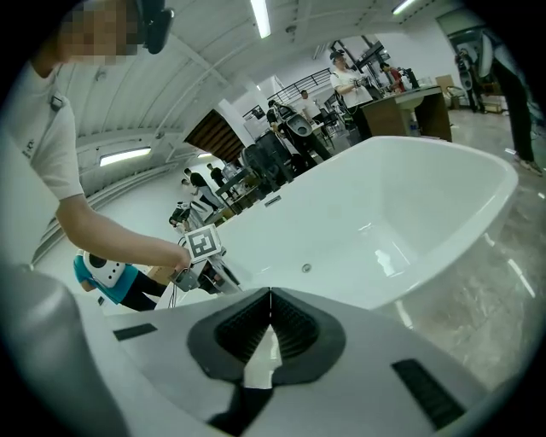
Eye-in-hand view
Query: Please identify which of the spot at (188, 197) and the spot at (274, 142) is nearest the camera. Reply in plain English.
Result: That's the spot at (274, 142).
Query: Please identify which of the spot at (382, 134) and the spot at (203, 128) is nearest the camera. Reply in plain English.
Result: That's the spot at (382, 134).
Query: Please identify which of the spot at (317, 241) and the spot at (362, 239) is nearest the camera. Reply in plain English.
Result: That's the spot at (362, 239).
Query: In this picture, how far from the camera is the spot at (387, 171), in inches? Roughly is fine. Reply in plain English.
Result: It's about 21 inches away.
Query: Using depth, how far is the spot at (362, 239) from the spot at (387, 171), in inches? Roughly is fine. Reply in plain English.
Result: Approximately 16 inches.
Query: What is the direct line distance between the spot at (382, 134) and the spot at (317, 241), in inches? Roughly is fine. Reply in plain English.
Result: It comes to 46 inches.
